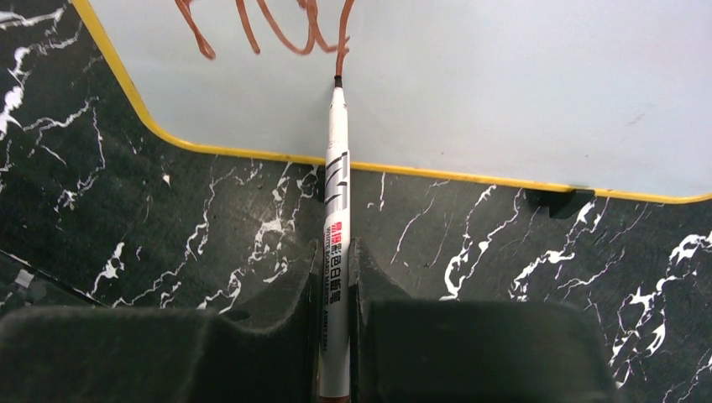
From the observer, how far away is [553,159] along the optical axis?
0.667 feet

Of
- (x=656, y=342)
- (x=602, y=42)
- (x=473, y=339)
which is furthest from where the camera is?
(x=656, y=342)

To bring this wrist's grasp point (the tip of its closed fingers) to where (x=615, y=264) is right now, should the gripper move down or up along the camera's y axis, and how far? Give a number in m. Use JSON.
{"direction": "down", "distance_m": 0.027}

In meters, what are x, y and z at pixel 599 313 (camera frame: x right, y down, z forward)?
(0.186, 0.083, 0.277)

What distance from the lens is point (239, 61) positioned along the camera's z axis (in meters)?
0.154

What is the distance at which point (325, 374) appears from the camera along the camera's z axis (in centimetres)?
11.5

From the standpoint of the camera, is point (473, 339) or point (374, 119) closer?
point (473, 339)

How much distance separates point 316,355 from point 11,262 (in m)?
0.248

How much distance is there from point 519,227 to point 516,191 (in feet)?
0.084

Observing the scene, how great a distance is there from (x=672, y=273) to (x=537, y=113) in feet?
0.693

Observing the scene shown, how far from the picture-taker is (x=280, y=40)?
5.67 inches

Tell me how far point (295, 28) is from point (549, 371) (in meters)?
0.142

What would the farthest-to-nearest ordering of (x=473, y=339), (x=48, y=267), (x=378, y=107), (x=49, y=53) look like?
(x=48, y=267) > (x=49, y=53) > (x=378, y=107) > (x=473, y=339)

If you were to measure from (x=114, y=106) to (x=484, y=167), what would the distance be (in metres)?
0.227

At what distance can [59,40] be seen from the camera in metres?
0.213

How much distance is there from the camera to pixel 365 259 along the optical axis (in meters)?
0.120

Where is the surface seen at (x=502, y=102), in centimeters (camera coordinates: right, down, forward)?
(6.7, -4.7, 16.7)

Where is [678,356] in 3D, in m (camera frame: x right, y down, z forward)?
(0.259, 0.122, 0.290)

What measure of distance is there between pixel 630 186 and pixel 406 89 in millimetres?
163

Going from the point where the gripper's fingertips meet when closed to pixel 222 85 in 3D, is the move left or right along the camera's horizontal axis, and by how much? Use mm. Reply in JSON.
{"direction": "left", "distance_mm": 54}

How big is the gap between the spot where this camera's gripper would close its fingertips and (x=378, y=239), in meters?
0.105

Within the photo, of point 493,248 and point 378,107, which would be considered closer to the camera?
point 378,107

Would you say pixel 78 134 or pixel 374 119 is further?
pixel 78 134

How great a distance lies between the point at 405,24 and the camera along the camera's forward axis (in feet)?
0.444

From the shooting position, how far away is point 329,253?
0.135 m

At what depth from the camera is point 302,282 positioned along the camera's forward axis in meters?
0.098

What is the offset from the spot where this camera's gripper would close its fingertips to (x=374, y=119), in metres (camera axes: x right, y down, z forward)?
(0.017, -0.060, 0.032)
